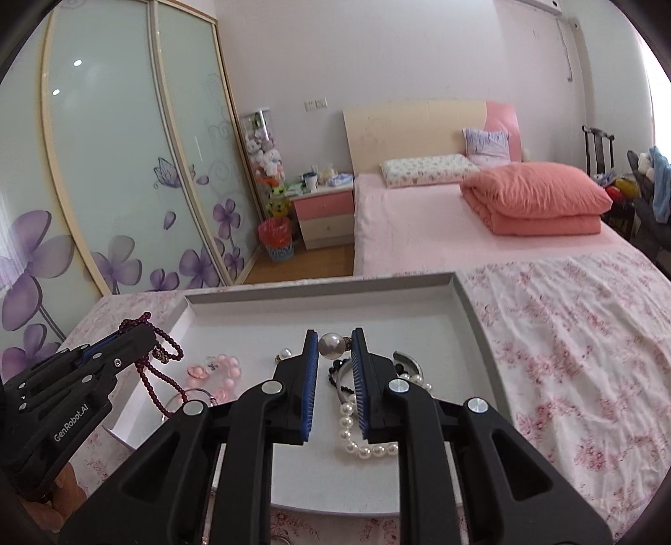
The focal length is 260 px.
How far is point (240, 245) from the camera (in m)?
1.862
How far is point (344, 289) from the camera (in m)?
0.267
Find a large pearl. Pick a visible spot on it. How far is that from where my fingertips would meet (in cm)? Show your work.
Where the fingertips would meet: at (337, 343), depth ≈ 12.9 cm
Large pearl: at (331, 346), depth ≈ 12.1 cm
Ahead = object depth − fingertip depth = 12.1 − 12.9 = -0.8 cm
Right of the fingertips ≈ -0.3 cm
Down from the fingertips ≈ -0.1 cm
Distance = √(ahead² + right² + down²) = √((-0.8)² + (-0.3)² + (-0.1)²) = 0.9 cm
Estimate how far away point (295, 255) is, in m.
2.024
